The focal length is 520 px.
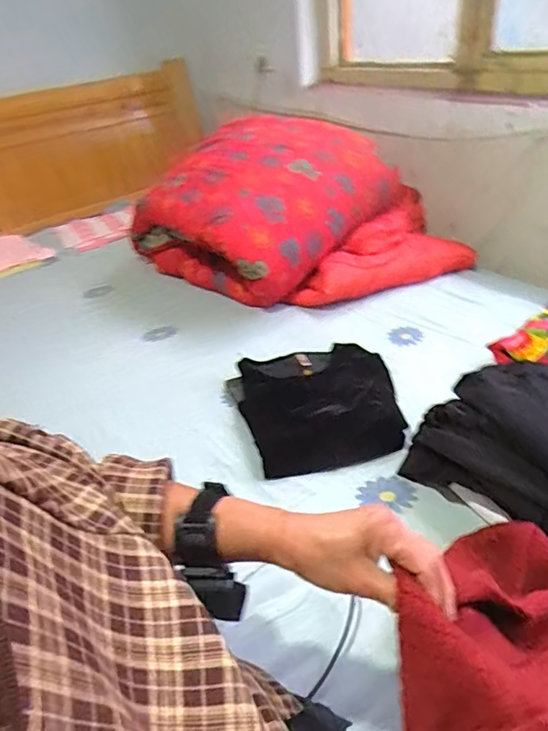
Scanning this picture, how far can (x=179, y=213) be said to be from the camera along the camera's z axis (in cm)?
139.0

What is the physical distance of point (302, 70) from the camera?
1903mm

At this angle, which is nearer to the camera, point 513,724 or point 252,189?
point 513,724

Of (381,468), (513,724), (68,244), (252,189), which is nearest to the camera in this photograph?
(513,724)

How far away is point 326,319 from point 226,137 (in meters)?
0.691

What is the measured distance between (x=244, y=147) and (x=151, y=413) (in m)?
0.801

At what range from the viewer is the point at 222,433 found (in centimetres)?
98.2

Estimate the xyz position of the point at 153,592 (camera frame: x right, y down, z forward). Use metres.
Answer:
(-0.063, 0.118, 0.271)

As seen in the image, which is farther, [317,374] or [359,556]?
[317,374]

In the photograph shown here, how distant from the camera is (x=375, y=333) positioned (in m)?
1.183

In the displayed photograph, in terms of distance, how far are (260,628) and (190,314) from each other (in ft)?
2.895

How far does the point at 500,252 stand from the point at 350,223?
1.496 ft

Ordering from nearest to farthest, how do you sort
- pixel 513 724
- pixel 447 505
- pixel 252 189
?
pixel 513 724 < pixel 447 505 < pixel 252 189

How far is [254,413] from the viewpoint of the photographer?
3.175 feet

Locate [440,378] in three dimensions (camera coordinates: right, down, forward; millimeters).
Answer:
(350, 27, 1095)

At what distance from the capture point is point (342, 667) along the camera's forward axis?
0.600 meters

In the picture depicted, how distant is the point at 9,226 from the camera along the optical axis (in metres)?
2.072

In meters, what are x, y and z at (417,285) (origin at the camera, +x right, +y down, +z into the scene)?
(0.373, -0.208, 1.347)

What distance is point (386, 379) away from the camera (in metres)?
1.005

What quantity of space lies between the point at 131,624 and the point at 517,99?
1587 mm

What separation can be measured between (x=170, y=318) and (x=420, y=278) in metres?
0.663

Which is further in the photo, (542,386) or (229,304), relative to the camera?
(229,304)

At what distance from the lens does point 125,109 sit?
81.51 inches
